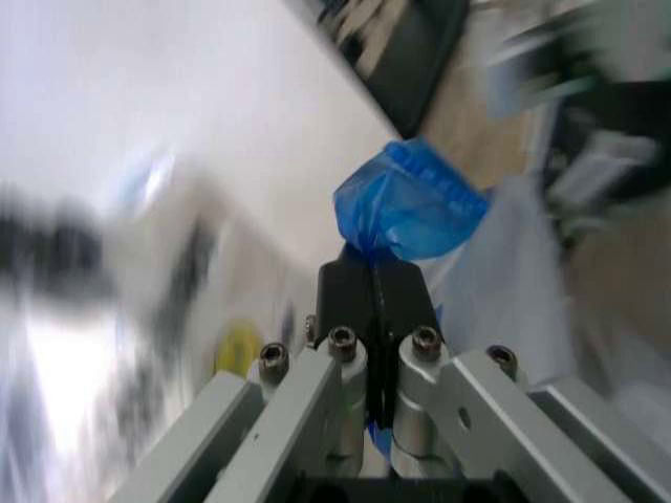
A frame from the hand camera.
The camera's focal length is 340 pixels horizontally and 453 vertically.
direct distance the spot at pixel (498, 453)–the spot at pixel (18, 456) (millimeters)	397
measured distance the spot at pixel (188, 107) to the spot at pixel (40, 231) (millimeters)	199
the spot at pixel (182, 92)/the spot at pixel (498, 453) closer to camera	spot at pixel (498, 453)
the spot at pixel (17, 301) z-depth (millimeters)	312
